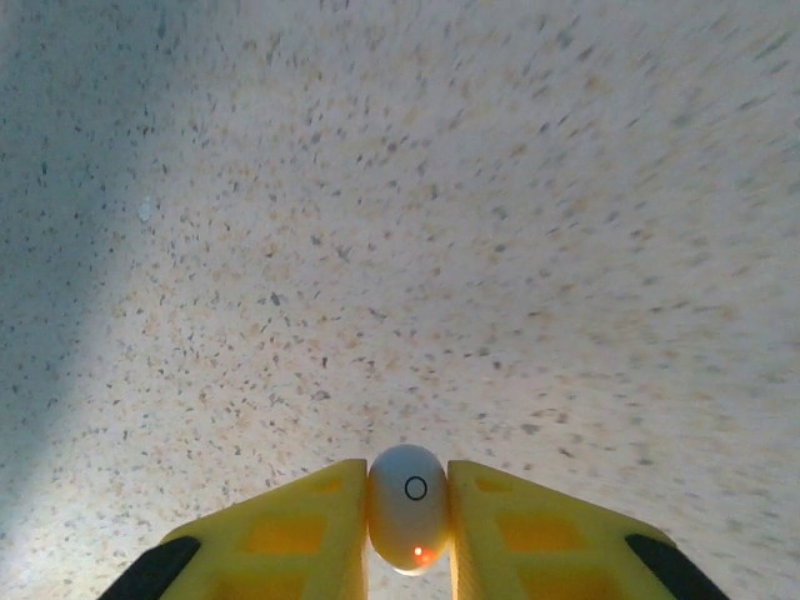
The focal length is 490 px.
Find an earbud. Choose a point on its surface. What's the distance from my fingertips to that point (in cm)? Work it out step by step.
Where the fingertips would meet: pixel (409, 486), depth ≈ 9.3 cm
Earbud: pixel (406, 481), depth ≈ 8.7 cm
Ahead = object depth - fingertip depth = 8.7 - 9.3 = -0.6 cm
Right of the fingertips ≈ 0.0 cm
Down from the fingertips ≈ -0.3 cm
Straight-line distance = √(ahead² + right² + down²) = √((-0.6)² + 0.0² + (-0.3)²) = 0.7 cm
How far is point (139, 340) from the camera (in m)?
0.202
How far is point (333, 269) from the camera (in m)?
0.168
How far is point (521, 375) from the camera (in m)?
0.147
